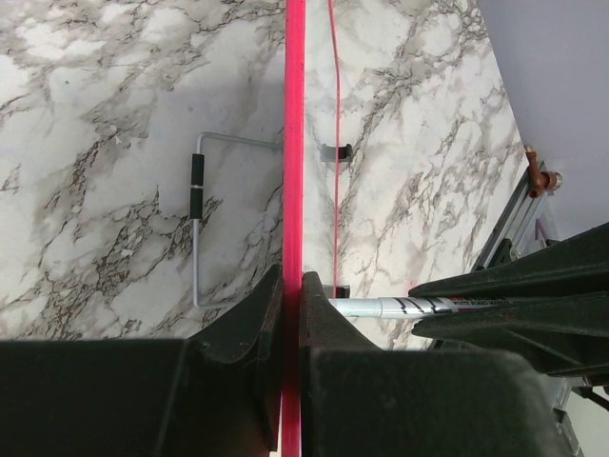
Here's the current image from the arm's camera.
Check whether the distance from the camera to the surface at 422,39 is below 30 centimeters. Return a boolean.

False

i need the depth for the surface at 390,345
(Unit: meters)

0.498 meters.

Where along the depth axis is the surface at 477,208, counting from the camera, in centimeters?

That's 62.3 centimeters.

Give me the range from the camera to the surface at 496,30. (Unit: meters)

That's 0.632 meters.

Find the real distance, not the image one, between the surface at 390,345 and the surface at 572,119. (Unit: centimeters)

Estimated: 54.0 centimeters.

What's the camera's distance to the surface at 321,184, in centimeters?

Roughly 40.9 centimeters from the viewpoint.

